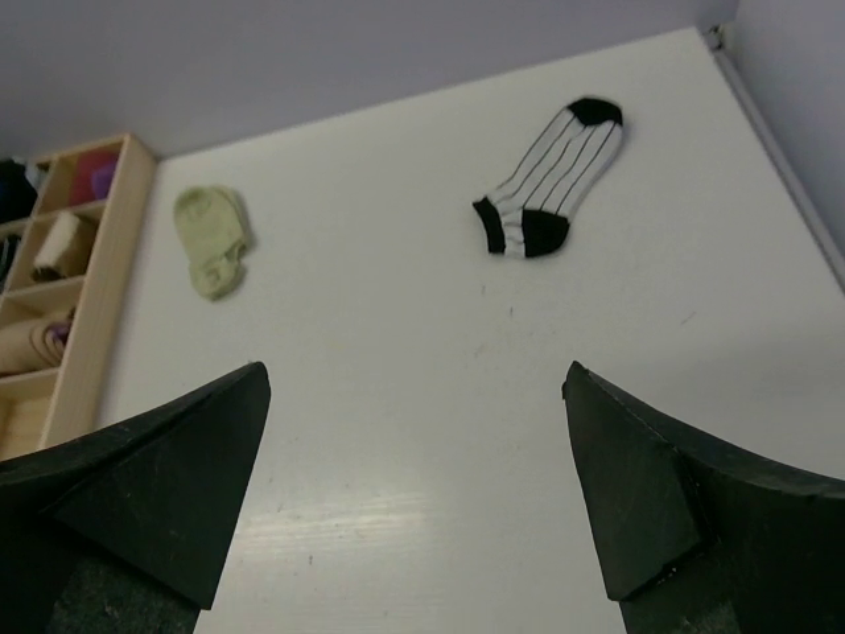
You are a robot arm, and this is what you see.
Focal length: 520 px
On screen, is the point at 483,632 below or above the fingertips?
Below
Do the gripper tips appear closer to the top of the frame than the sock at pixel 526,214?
No
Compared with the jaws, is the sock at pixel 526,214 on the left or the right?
Right
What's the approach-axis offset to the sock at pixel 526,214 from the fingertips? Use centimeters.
~32.5 cm
